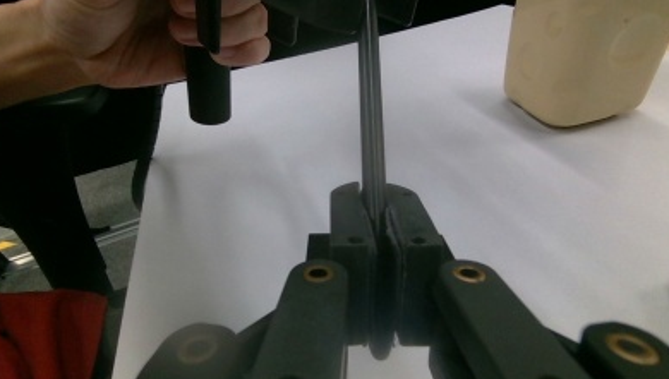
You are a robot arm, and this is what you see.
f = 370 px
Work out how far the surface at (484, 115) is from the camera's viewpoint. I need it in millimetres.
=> 318
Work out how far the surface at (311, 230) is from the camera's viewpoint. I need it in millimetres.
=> 240
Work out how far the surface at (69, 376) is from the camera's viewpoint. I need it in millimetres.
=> 247
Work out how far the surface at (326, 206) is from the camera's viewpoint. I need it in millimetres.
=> 257
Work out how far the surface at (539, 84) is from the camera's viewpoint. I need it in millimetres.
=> 277
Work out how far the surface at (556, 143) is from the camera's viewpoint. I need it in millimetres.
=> 273
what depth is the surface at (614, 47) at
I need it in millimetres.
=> 240
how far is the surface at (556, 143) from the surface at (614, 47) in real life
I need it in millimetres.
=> 70
